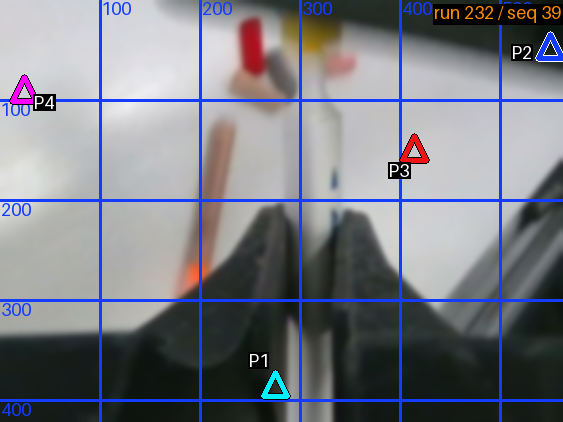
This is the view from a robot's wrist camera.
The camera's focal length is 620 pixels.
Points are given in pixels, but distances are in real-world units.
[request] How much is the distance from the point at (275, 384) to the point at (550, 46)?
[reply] ~2.9 inches
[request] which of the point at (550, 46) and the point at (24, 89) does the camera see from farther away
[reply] The point at (24, 89) lies farther out.
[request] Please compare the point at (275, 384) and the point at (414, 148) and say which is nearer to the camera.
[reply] The point at (275, 384) is closer.
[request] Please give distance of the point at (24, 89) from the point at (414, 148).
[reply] Around 9.1 inches.
